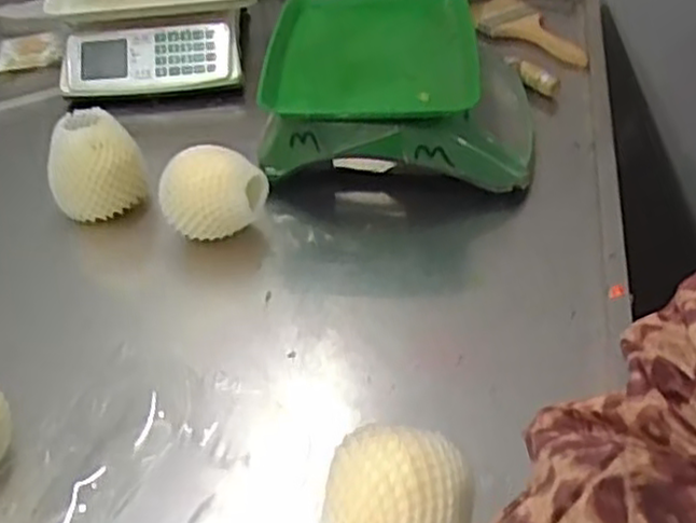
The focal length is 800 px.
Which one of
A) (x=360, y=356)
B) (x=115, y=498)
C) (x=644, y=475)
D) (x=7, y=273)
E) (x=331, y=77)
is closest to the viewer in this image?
(x=644, y=475)

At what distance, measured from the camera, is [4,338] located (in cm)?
74.5

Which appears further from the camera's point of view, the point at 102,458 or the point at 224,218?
the point at 224,218

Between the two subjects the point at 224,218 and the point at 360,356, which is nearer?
the point at 360,356

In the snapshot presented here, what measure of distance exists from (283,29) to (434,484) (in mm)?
551

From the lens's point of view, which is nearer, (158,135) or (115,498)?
(115,498)

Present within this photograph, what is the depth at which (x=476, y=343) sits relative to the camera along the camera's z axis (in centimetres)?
68.1

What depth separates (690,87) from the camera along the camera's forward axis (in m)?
1.168

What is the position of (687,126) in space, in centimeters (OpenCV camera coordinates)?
(50.8, -20.1, 119.8)

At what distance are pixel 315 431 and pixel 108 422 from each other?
159mm

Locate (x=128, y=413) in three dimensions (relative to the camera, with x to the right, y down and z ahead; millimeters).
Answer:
(-168, 116, 607)

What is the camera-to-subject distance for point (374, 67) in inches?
37.60

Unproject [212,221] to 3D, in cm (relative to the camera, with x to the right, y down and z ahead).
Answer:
(-12.9, -3.8, 76.2)

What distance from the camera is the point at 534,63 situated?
1024mm

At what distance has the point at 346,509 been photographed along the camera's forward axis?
0.475m

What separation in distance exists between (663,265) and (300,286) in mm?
757

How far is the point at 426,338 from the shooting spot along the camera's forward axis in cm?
69.7

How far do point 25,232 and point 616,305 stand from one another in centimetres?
55.2

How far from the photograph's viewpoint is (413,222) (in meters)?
0.849

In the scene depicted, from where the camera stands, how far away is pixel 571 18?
115.2cm

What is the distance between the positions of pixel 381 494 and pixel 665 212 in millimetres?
935

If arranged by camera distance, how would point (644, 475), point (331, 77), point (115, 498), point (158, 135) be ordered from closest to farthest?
point (644, 475) < point (115, 498) < point (331, 77) < point (158, 135)

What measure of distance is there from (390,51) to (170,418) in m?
0.543
